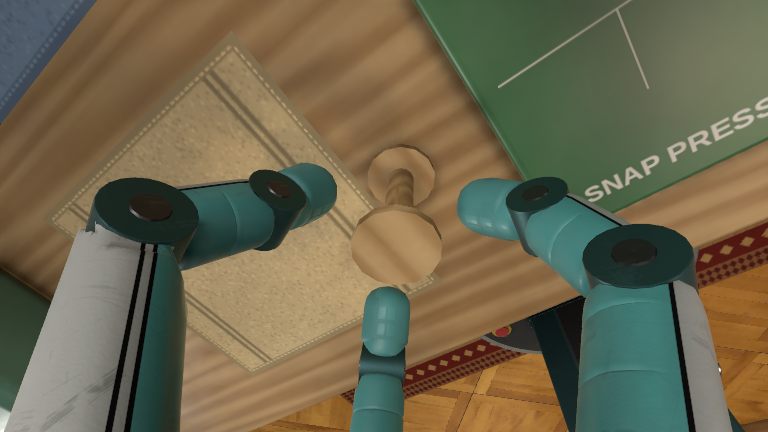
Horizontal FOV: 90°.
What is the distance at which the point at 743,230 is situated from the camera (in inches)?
40.55

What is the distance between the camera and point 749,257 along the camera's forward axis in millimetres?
1073

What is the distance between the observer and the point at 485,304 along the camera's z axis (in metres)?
0.22

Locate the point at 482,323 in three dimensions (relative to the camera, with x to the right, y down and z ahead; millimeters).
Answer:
(60, 65, 231)

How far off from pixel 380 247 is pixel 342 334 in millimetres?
132

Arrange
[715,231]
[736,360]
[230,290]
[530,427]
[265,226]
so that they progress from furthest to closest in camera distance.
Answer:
[530,427] > [736,360] > [230,290] > [715,231] > [265,226]

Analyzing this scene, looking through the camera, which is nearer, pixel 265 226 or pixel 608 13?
pixel 265 226

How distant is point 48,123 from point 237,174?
91 mm

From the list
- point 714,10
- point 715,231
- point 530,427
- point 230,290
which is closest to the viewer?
point 714,10

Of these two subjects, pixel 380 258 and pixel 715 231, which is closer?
pixel 380 258

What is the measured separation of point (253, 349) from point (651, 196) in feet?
0.82

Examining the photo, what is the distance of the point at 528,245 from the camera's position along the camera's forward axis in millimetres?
105

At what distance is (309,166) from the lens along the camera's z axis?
0.12 m

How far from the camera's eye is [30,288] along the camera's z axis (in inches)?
9.30

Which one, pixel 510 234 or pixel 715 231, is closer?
pixel 510 234

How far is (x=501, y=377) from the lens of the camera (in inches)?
56.01

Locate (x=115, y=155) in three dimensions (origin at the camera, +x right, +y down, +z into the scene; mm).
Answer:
(-132, -30, 189)

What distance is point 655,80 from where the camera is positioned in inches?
5.63

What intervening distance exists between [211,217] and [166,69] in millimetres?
117

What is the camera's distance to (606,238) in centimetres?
8.0

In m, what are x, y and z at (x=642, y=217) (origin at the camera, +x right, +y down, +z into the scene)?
(0.126, 0.001, 0.187)

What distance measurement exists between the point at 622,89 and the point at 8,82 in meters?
0.26

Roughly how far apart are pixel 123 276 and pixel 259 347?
0.703 feet
